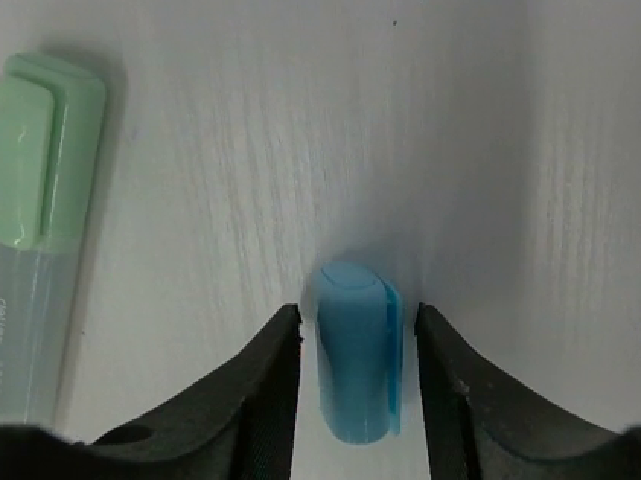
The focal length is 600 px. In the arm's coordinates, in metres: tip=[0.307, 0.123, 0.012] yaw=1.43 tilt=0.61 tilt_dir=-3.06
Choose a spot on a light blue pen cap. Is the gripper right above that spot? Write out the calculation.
Light blue pen cap: pixel (360, 308)
Spot straight below the gripper: (357, 320)
Error right in the picture ≈ 0.003 m
Error up in the picture ≈ 0.009 m
Picture right, in the arm's axes = (cos(yaw), sin(yaw)) = (cos(1.43), sin(1.43)) = (0.140, 0.990)
Picture up, in the arm's axes = (-sin(yaw), cos(yaw)) = (-0.990, 0.140)
Move = error right * picture right + error up * picture up = 0.003 * (0.140, 0.990) + 0.009 * (-0.990, 0.140) = (-0.008, 0.004) m
Goal = tip + move = (0.307, 0.123) + (-0.008, 0.004) = (0.299, 0.127) m
Length of the move = sqrt((-0.008)^2 + 0.004^2) = 0.009 m
Lined up (within 0.02 m)? 0.009 < 0.02, so yes
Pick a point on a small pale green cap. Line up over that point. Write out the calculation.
Small pale green cap: pixel (49, 102)
Spot straight below the gripper: (357, 320)
Error right in the picture ≈ -0.067 m
Error up in the picture ≈ 0.054 m
Picture right, in the arm's axes = (cos(yaw), sin(yaw)) = (cos(1.43), sin(1.43)) = (0.140, 0.990)
Picture up, in the arm's axes = (-sin(yaw), cos(yaw)) = (-0.990, 0.140)
Move = error right * picture right + error up * picture up = -0.067 * (0.140, 0.990) + 0.054 * (-0.990, 0.140) = (-0.063, -0.059) m
Goal = tip + move = (0.307, 0.123) + (-0.063, -0.059) = (0.244, 0.064) m
Length of the move = sqrt((-0.063)^2 + (-0.059)^2) = 0.086 m
Lined up already (within 0.02 m)? 0.086 >= 0.02, so no
